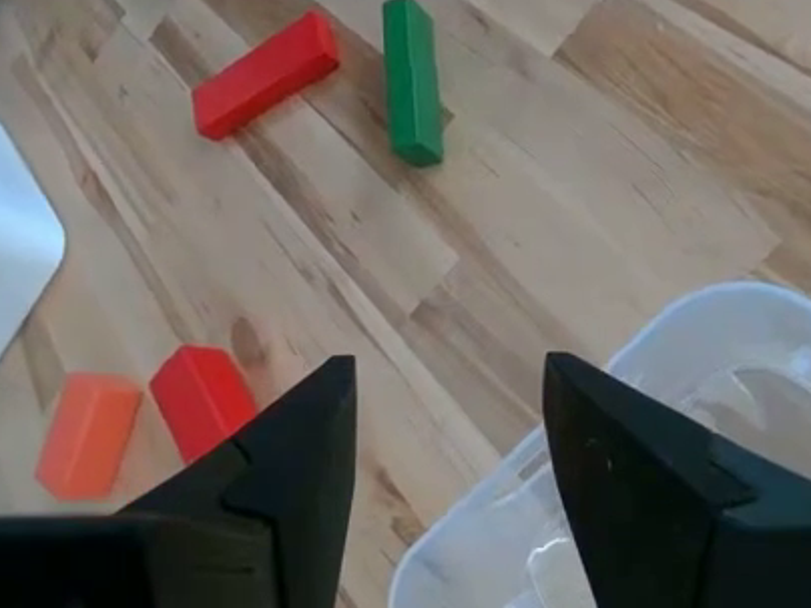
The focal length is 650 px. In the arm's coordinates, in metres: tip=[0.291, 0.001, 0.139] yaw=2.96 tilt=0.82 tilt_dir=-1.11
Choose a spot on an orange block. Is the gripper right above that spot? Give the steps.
Orange block: pixel (91, 428)
Where the gripper would land: (658, 417)
Gap right in the picture ≈ -0.277 m
Gap up in the picture ≈ -0.001 m
Picture right, in the arm's axes = (cos(yaw), sin(yaw)) = (cos(2.96), sin(2.96)) = (-0.984, 0.181)
Picture up, in the arm's axes = (-sin(yaw), cos(yaw)) = (-0.181, -0.984)
Move = gap right · picture right + gap up · picture up = -0.277 · (-0.984, 0.181) + (-0.001) · (-0.181, -0.984) = (0.273, -0.049) m
Goal = tip + move = (0.291, 0.001) + (0.273, -0.049) = (0.564, -0.048) m
Distance to move = √(0.273² + (-0.049)²) = 0.277 m
Lined up (within 0.02 m)? 0.277 ≥ 0.02, so no
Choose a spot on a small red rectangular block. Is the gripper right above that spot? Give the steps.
Small red rectangular block: pixel (292, 59)
Where the gripper would land: (658, 417)
Gap right in the picture ≈ -0.156 m
Gap up in the picture ≈ 0.184 m
Picture right, in the arm's axes = (cos(yaw), sin(yaw)) = (cos(2.96), sin(2.96)) = (-0.984, 0.181)
Picture up, in the arm's axes = (-sin(yaw), cos(yaw)) = (-0.181, -0.984)
Move = gap right · picture right + gap up · picture up = -0.156 · (-0.984, 0.181) + 0.184 · (-0.181, -0.984) = (0.120, -0.209) m
Goal = tip + move = (0.291, 0.001) + (0.120, -0.209) = (0.411, -0.208) m
Distance to move = √(0.120² + (-0.209)²) = 0.241 m
Lined up (within 0.02 m)? 0.241 ≥ 0.02, so no
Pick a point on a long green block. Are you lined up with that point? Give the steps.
Long green block: pixel (408, 23)
Where the gripper would land: (658, 417)
Gap right in the picture ≈ -0.083 m
Gap up in the picture ≈ 0.175 m
Picture right, in the arm's axes = (cos(yaw), sin(yaw)) = (cos(2.96), sin(2.96)) = (-0.984, 0.181)
Picture up, in the arm's axes = (-sin(yaw), cos(yaw)) = (-0.181, -0.984)
Move = gap right · picture right + gap up · picture up = -0.083 · (-0.984, 0.181) + 0.175 · (-0.181, -0.984) = (0.050, -0.187) m
Goal = tip + move = (0.291, 0.001) + (0.050, -0.187) = (0.341, -0.186) m
Distance to move = √(0.050² + (-0.187)²) = 0.194 m
Lined up (within 0.02 m)? 0.194 ≥ 0.02, so no
